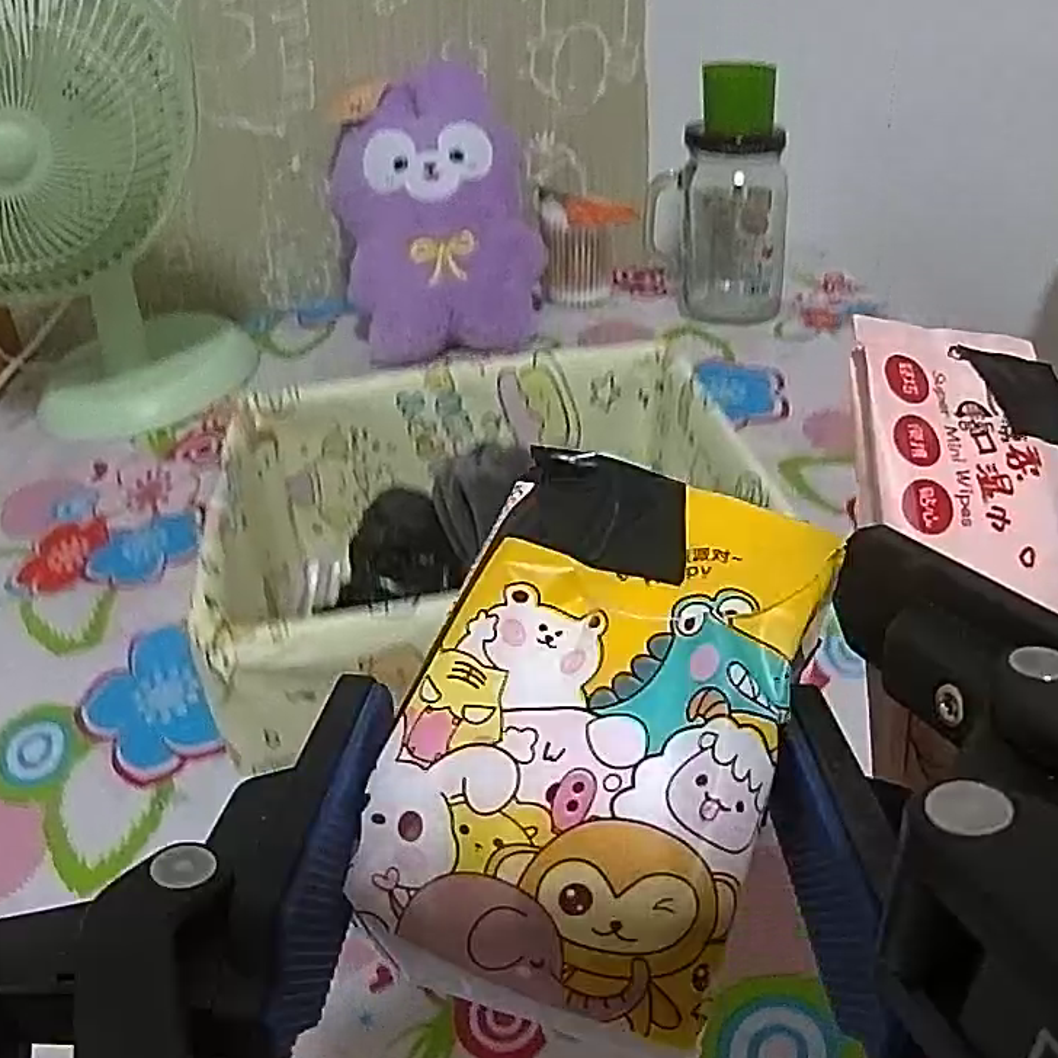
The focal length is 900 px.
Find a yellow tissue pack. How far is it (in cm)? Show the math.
Pixel: (608, 746)
Edge pixels: (415, 678), (769, 794)
Apparent size = sqrt((769 - 415)^2 + (794 - 678)^2) = 373 px
Actual size ≈ 4.5 cm
Distance from the camera = focal length * actual size / apparent size = 900 * 4.5 / 373 = 10.9 cm
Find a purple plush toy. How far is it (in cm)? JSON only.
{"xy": [436, 215], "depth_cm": 58.2}
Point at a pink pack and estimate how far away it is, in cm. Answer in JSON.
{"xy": [964, 455], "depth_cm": 13.1}
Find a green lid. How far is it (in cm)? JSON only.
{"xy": [740, 98], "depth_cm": 56.2}
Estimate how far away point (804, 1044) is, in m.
0.222
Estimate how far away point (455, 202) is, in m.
0.585
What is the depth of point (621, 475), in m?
0.127
